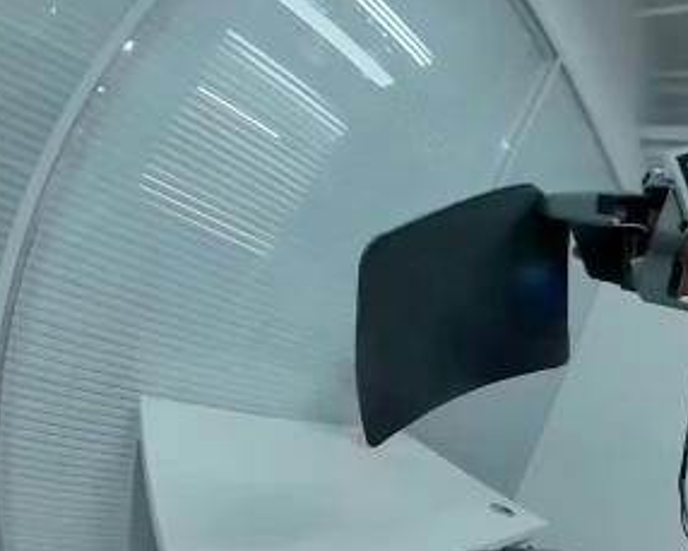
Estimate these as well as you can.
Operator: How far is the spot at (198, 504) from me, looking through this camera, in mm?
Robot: 505 millimetres
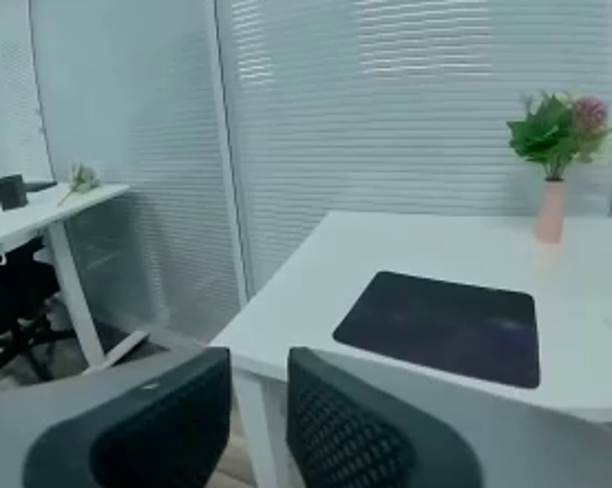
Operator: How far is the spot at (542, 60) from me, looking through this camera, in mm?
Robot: 657 millimetres
